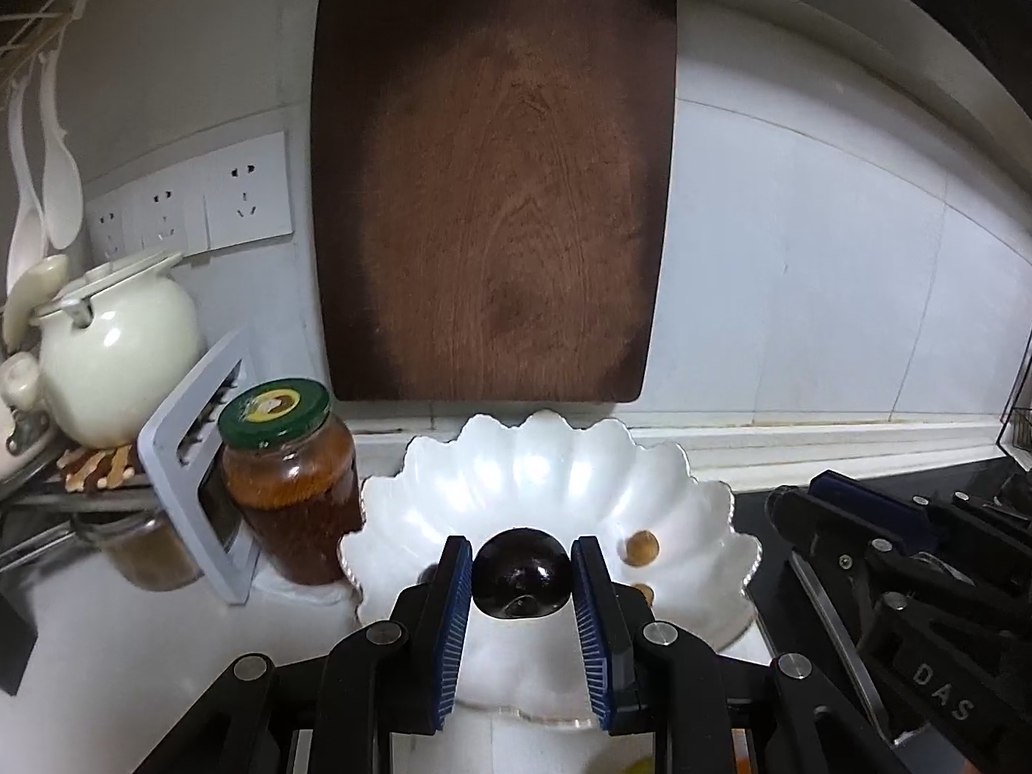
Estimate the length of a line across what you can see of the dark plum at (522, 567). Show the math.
Actual size: about 2.6 cm
Edge pixels: (522, 527), (522, 619)
Size in pixels = 619 - 527 = 92 px
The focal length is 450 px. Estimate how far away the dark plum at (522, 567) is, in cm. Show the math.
Distance = focal length * actual size / size in pixels = 450 * 2.6 / 92 = 12.7 cm
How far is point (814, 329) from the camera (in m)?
0.392
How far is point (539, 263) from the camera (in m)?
0.319
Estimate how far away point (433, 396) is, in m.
0.374
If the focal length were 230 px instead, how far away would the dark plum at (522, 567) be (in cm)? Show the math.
Distance = focal length * actual size / size in pixels = 230 * 2.6 / 92 = 6.5 cm
